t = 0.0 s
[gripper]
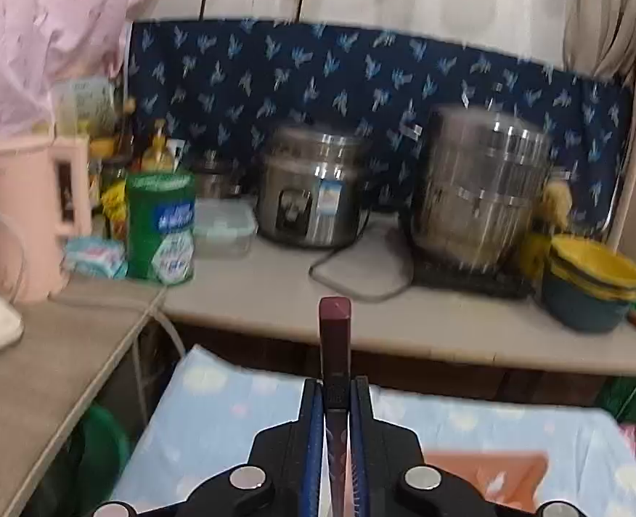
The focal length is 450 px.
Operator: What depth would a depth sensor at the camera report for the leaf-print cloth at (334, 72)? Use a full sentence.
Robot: The camera sees the leaf-print cloth at (334, 72) at a depth of 1097 mm.
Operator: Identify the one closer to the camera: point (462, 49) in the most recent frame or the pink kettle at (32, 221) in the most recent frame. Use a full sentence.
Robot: Of the two, point (462, 49) in the most recent frame and the pink kettle at (32, 221) in the most recent frame, the one nearest the camera is the pink kettle at (32, 221) in the most recent frame.
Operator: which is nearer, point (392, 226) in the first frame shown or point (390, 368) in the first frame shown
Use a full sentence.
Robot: Between point (392, 226) in the first frame shown and point (390, 368) in the first frame shown, the one that comes first in depth is point (390, 368) in the first frame shown.
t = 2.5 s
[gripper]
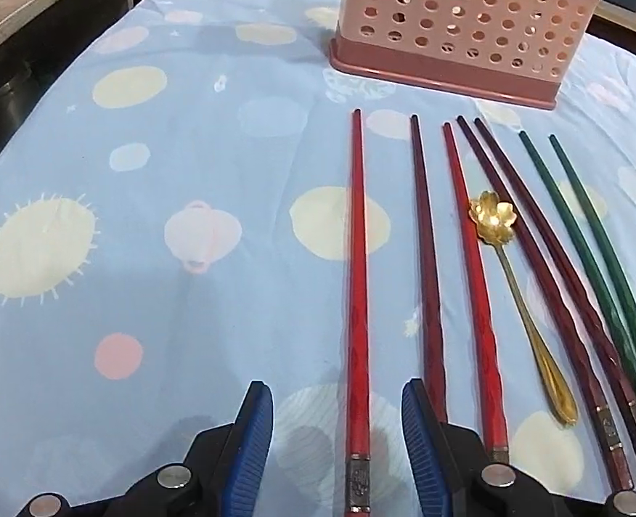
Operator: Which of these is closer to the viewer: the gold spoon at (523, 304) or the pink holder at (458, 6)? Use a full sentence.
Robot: For the gold spoon at (523, 304) versus the pink holder at (458, 6), closer to the camera is the gold spoon.
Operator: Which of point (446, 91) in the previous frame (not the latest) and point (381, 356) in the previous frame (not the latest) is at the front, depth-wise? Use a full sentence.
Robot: Of point (446, 91) in the previous frame (not the latest) and point (381, 356) in the previous frame (not the latest), nearest the camera position is point (381, 356) in the previous frame (not the latest).
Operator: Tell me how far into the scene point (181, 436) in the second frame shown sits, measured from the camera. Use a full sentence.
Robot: Point (181, 436) in the second frame shown has a depth from the camera of 139 mm.
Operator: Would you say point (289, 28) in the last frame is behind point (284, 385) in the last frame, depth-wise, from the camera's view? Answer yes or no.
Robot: yes
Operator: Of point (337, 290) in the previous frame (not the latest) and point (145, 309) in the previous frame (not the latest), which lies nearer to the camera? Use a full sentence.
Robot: In the depth comparison of point (337, 290) in the previous frame (not the latest) and point (145, 309) in the previous frame (not the latest), the closer one is point (145, 309) in the previous frame (not the latest).
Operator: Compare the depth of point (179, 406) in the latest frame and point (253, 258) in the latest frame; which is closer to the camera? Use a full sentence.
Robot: Checking point (179, 406) in the latest frame against point (253, 258) in the latest frame, the one with less depth is point (179, 406) in the latest frame.
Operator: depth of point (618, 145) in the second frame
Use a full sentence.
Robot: The depth of point (618, 145) in the second frame is 291 mm.
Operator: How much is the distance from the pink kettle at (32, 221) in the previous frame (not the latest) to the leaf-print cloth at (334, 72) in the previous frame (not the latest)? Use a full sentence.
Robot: A straight line from the pink kettle at (32, 221) in the previous frame (not the latest) to the leaf-print cloth at (334, 72) in the previous frame (not the latest) would be 827 mm long.
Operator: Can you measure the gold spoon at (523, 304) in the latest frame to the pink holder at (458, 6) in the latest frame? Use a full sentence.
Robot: The direct distance between the gold spoon at (523, 304) in the latest frame and the pink holder at (458, 6) in the latest frame works out to 203 mm.
